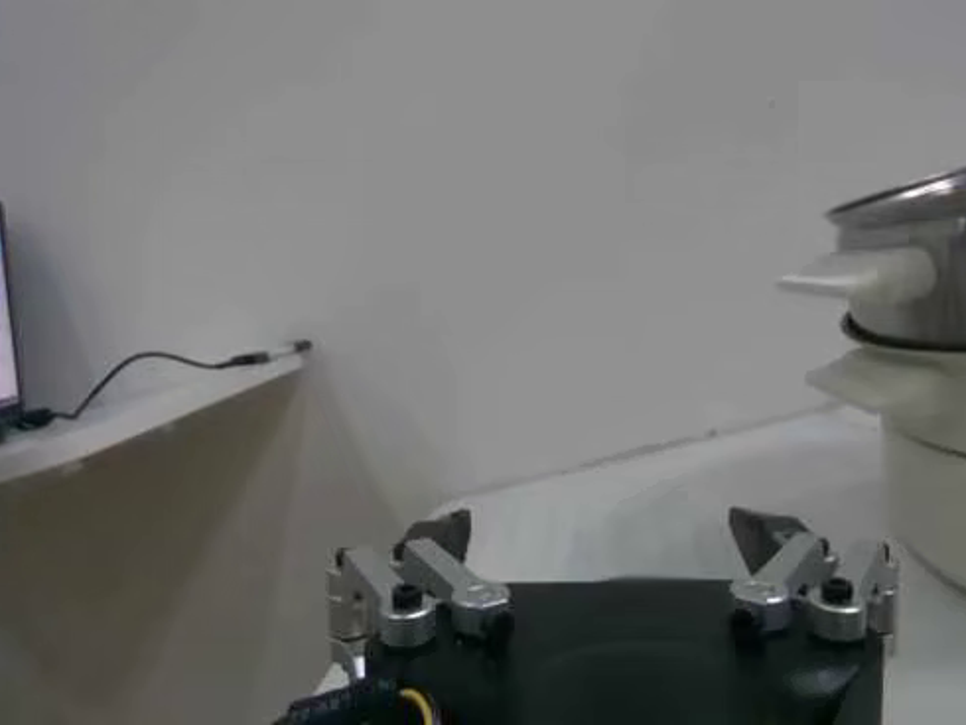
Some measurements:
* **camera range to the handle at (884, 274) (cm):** 30.9
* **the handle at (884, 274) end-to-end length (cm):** 7.8
